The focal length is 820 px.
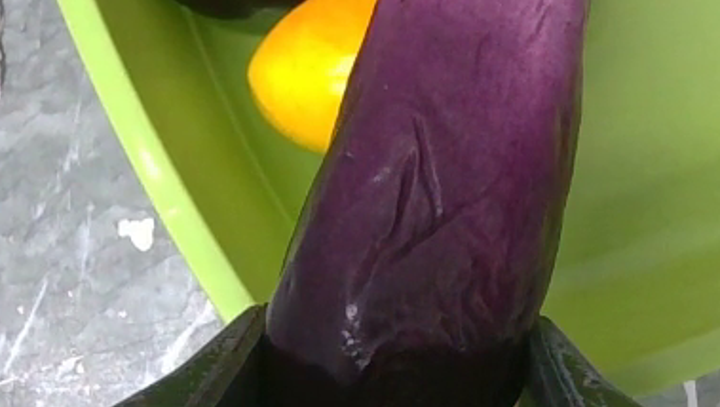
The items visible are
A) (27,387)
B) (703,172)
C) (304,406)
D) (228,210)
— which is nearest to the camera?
(304,406)

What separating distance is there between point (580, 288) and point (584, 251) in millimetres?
12

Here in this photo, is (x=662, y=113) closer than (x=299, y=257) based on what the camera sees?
No

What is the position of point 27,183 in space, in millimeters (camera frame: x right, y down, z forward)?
(-109, -6, 284)

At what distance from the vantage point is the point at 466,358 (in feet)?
0.389

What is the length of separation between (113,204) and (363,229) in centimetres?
18.1

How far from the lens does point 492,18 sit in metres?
0.128

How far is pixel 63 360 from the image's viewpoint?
277 millimetres

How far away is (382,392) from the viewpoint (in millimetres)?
116

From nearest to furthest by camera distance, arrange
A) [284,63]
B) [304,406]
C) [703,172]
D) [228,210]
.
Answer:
[304,406] < [228,210] < [284,63] < [703,172]

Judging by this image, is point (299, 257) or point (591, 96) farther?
point (591, 96)

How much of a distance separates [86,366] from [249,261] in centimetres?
11.0

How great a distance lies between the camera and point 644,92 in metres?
0.260

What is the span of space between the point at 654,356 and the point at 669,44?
0.130 meters

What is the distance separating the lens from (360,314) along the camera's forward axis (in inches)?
4.59

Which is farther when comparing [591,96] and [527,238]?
[591,96]

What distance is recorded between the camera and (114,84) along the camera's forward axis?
0.631 ft

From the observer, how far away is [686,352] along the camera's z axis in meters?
0.170

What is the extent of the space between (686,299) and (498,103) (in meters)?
0.114

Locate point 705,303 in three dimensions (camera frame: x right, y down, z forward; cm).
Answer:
(8.7, 2.5, 19.8)

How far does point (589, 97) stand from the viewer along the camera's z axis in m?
0.262

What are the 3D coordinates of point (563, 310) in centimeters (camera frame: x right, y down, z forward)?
(6.1, 3.2, 24.0)

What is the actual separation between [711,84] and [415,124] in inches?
6.84
